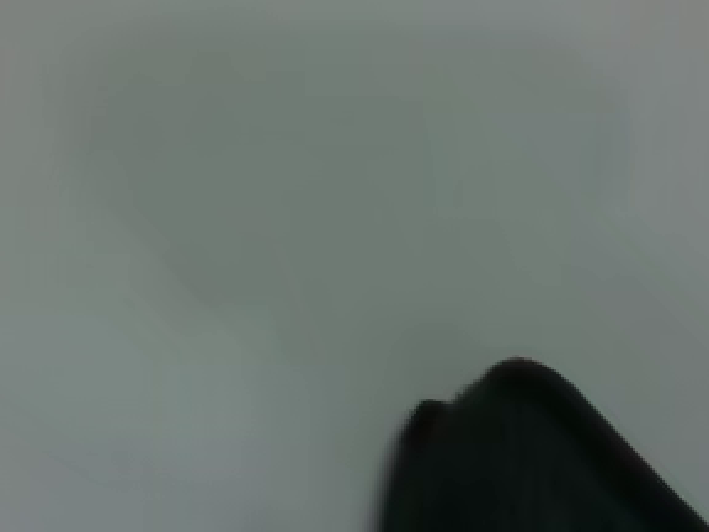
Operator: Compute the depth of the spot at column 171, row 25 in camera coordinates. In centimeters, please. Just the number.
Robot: 28.1
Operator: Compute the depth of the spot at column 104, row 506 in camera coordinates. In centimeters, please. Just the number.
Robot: 22.6
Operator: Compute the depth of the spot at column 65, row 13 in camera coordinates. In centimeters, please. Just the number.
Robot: 27.8
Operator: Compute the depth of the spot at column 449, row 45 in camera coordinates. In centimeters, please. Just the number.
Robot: 29.0
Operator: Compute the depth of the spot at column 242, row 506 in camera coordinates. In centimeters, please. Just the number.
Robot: 23.1
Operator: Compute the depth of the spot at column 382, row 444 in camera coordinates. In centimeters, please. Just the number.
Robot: 24.1
